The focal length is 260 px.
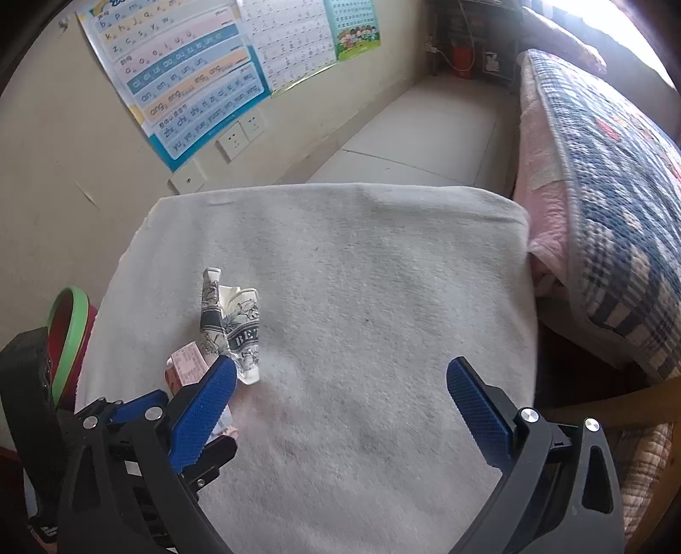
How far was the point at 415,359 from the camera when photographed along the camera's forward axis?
182 mm

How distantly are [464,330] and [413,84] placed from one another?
5.994 ft

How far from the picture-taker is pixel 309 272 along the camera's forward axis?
0.23m

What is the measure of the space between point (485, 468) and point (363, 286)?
17.7 centimetres

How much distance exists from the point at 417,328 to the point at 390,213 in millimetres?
115

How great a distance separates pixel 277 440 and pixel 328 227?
196mm

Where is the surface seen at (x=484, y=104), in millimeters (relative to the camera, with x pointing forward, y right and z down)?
(1114, 866, -1107)

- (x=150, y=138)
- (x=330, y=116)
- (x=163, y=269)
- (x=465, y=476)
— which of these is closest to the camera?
(x=465, y=476)

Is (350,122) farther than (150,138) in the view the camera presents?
Yes

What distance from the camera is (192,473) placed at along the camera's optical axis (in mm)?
94

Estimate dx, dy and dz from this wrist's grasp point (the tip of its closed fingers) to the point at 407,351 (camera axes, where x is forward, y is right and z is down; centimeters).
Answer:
(5.7, 4.8, 1.1)

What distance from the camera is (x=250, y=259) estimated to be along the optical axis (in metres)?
0.25

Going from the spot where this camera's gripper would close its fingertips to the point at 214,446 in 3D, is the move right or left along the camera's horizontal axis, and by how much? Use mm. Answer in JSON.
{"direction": "left", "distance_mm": 74}

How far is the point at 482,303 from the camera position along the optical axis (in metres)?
0.19

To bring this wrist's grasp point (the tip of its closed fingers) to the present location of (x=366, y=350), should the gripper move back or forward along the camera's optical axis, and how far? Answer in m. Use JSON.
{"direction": "forward", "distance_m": 0.063}

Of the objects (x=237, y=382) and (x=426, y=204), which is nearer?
(x=237, y=382)

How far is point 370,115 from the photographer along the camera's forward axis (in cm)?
111.2

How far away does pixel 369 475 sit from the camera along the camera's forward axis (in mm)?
148

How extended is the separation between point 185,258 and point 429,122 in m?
1.28

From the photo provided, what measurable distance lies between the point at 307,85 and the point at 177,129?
0.51 meters

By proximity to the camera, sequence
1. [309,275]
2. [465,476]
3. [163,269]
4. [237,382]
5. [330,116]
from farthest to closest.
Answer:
[330,116] → [163,269] → [309,275] → [237,382] → [465,476]

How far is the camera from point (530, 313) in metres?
0.17

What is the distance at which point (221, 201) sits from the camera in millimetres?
307

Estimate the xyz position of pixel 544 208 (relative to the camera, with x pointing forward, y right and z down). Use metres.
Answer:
(0.200, 0.210, -0.081)

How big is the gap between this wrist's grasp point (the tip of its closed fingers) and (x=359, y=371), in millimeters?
63

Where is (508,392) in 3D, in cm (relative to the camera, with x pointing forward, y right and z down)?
(15.5, 12.5, 7.9)

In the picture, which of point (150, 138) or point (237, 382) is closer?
point (237, 382)
